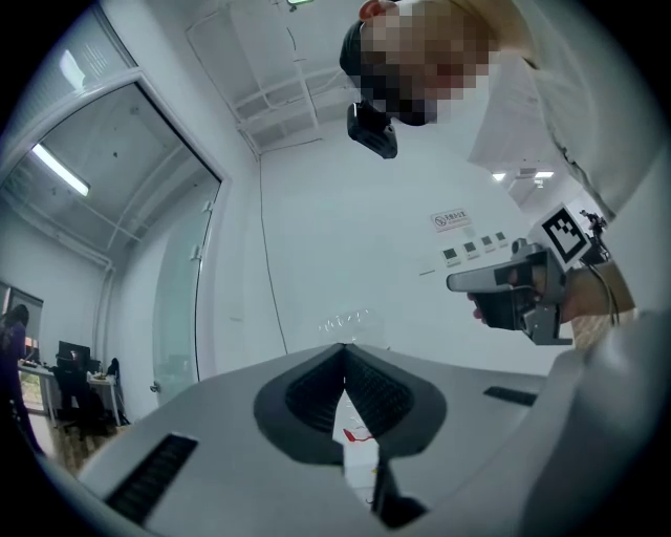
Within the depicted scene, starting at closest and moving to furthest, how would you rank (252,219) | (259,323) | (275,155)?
1. (259,323)
2. (252,219)
3. (275,155)

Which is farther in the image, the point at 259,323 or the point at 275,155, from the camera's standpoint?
the point at 275,155

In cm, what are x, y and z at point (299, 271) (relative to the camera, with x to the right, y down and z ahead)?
(-21.2, 1.6, 83.7)

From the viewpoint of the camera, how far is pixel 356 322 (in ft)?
1.590

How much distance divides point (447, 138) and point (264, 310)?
2.059m

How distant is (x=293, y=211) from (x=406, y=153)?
100.1 centimetres

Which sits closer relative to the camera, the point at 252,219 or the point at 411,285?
the point at 411,285

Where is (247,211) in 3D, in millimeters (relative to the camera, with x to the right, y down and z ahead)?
(-704, -442, 1094)

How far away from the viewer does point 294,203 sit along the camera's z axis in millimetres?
1025

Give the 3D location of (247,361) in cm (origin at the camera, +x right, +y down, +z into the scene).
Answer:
(-47.5, 48.9, 69.5)

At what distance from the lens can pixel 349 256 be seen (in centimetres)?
82.1

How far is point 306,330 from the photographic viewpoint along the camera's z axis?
0.721 m

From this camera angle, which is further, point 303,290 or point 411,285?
point 303,290

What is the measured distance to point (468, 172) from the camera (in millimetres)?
903

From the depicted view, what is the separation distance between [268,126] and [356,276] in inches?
82.41

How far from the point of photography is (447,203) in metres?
0.836

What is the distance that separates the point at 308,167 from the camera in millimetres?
1156

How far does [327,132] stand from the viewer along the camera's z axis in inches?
53.20

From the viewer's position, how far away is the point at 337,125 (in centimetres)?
139.3

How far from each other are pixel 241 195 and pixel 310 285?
3.043 feet

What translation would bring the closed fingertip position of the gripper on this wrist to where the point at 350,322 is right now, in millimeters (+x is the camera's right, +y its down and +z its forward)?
(30, 119, 375)

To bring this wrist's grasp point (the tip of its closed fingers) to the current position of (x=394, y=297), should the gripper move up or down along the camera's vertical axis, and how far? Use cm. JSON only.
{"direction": "down", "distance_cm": 8.4}

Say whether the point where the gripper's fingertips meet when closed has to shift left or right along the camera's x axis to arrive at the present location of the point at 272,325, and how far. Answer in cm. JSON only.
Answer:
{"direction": "left", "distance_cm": 35.0}

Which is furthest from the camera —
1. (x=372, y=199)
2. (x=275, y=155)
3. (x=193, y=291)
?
(x=275, y=155)

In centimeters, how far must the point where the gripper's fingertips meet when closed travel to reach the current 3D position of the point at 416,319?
67.9

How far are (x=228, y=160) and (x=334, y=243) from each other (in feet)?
3.569

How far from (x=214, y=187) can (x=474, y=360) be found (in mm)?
1809
